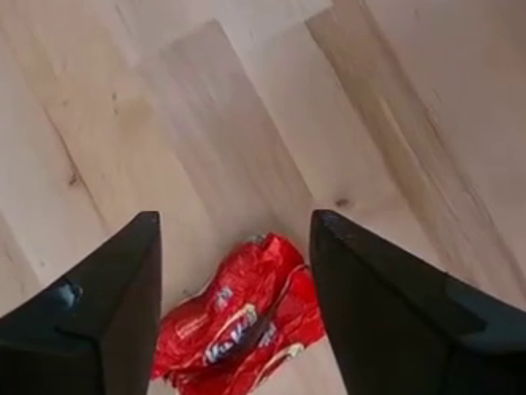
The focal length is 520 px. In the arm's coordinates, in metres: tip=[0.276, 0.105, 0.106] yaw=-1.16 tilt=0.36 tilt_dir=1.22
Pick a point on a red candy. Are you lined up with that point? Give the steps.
Red candy: pixel (236, 325)
Going straight down, the gripper lands at: (295, 165)
Error right in the picture: about -0.021 m
Error up in the picture: about -0.065 m
Picture right, in the arm's axes = (cos(yaw), sin(yaw)) = (cos(-1.16), sin(-1.16)) = (0.399, -0.917)
Picture up, in the arm's axes = (-sin(yaw), cos(yaw)) = (0.917, 0.399)
Move = error right * picture right + error up * picture up = -0.021 * (0.399, -0.917) + (-0.065) * (0.917, 0.399) = (-0.068, -0.007) m
New position = tip + move = (0.276, 0.105) + (-0.068, -0.007) = (0.208, 0.098) m
Length of the move = sqrt((-0.068)^2 + (-0.007)^2) = 0.068 m
Lined up (within 0.02 m)? 0.068 >= 0.02, so no
